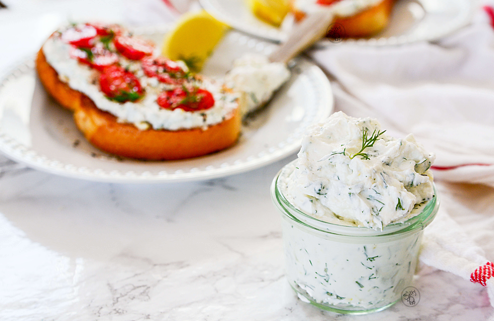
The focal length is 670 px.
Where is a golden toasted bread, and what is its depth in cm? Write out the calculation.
Position in the image: (129, 133)
Edge pixels: (42, 82), (233, 143)
Size in the image = sqrt((233 - 42)^2 + (143 - 82)^2) = 201 px
Real size: about 11.7 cm
Distance from the camera = focal length * real size / size in the image = 670 * 11.7 / 201 = 39.0 cm
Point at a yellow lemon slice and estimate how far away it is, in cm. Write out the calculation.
Position in the image: (193, 39)
Edge pixels: (170, 58), (216, 20)
Size in the image = sqrt((216 - 170)^2 + (58 - 20)^2) = 60 px
Real size: about 4.4 cm
Distance from the camera = focal length * real size / size in the image = 670 * 4.4 / 60 = 49.1 cm
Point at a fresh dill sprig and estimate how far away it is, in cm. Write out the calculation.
Position in the image: (367, 142)
Edge pixels: (350, 159), (375, 129)
Size in the image = sqrt((375 - 350)^2 + (159 - 129)^2) = 39 px
Real size: about 1.6 cm
Distance from the camera = focal length * real size / size in the image = 670 * 1.6 / 39 = 27.5 cm
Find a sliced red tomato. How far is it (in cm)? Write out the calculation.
Position in the image: (186, 99)
Edge pixels: (157, 99), (214, 99)
Size in the image = 214 - 157 = 57 px
Real size: about 3.3 cm
Distance from the camera = focal length * real size / size in the image = 670 * 3.3 / 57 = 38.8 cm
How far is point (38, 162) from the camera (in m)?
0.36
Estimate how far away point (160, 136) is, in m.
0.38
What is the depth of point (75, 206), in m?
0.36
